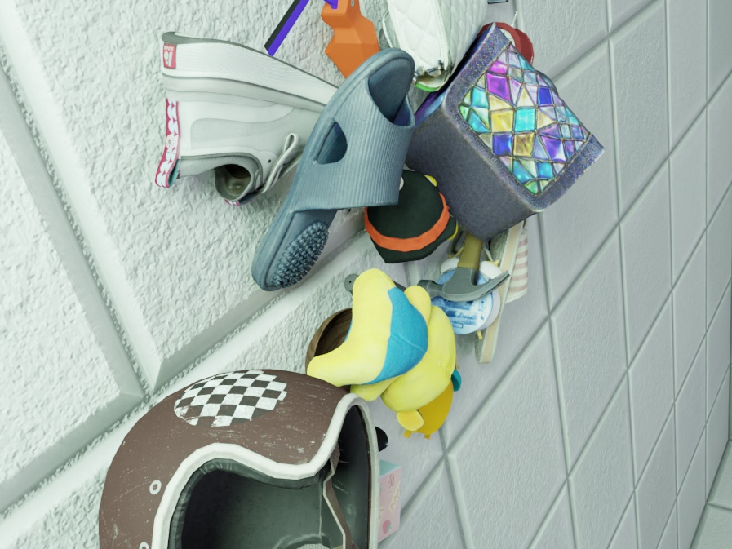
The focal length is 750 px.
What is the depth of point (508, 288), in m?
1.049
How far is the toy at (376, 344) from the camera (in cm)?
83.3
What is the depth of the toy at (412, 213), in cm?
84.8
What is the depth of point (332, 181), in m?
0.643
